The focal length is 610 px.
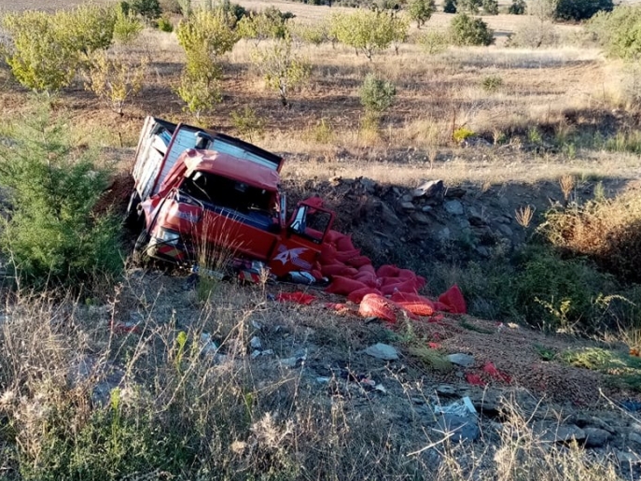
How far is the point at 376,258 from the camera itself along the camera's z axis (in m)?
11.5

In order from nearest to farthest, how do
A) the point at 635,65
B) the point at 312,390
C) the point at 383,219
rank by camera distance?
1. the point at 312,390
2. the point at 383,219
3. the point at 635,65

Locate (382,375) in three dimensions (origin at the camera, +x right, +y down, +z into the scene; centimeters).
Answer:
(51, 113, 518)

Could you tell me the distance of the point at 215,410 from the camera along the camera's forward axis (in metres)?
3.48

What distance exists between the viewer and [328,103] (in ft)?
74.5

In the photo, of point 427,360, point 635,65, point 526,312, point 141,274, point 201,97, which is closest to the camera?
point 427,360

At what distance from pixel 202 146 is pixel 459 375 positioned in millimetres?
5729

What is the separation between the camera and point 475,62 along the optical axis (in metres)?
29.9

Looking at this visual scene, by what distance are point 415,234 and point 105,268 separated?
7301 mm

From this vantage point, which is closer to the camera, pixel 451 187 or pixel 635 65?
pixel 451 187

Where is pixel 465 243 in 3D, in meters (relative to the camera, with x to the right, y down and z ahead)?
(2.88, 0.05, 12.36)

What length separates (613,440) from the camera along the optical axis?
454cm

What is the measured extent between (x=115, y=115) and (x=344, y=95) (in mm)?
8549

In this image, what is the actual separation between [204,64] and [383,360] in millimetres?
17414

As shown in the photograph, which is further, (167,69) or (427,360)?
(167,69)

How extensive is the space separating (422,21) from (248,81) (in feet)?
71.2

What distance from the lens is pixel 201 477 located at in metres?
2.94

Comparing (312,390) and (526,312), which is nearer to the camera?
(312,390)

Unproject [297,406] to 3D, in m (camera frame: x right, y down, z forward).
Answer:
(-0.14, 1.00, 3.73)

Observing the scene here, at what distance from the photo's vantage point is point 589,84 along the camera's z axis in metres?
25.0

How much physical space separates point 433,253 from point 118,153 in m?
7.44

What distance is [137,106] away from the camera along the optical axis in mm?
21223

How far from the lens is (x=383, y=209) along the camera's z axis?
1209cm
